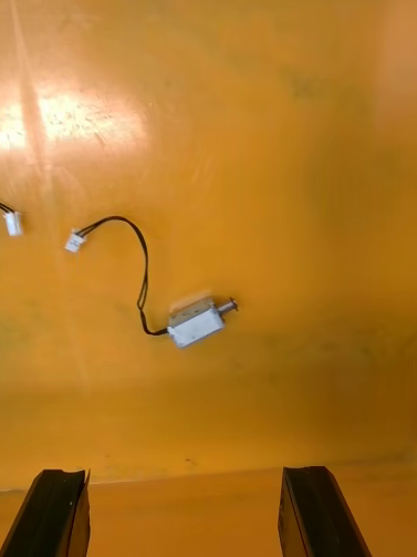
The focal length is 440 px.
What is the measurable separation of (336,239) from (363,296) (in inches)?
1.09

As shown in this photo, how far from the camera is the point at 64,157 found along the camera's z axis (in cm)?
15.8

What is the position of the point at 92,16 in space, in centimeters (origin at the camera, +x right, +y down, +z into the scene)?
(-3.9, -8.9, 14.4)

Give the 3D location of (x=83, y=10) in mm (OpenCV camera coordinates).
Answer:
(-42, -90, 143)

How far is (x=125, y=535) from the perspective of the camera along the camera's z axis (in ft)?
0.604

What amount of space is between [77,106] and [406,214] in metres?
0.131

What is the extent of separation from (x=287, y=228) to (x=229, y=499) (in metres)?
0.125

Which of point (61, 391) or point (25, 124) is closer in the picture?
point (25, 124)

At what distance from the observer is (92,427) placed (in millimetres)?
197

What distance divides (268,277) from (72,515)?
0.381 ft

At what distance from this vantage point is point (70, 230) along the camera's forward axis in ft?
0.548

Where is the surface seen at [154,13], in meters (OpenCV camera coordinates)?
(-0.018, -0.089, 0.145)

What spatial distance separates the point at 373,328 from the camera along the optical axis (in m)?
0.188

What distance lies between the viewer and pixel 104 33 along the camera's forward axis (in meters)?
0.146

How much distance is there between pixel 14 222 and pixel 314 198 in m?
0.114

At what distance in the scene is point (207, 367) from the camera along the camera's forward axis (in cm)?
19.0

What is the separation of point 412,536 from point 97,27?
0.739 ft

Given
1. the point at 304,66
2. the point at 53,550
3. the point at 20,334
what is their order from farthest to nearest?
the point at 20,334
the point at 304,66
the point at 53,550

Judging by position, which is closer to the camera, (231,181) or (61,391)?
(231,181)

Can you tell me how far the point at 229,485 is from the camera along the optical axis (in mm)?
205

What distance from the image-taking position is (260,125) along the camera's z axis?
15.9cm

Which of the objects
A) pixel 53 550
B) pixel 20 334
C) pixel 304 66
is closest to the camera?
pixel 53 550

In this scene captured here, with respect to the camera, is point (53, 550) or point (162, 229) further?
point (162, 229)
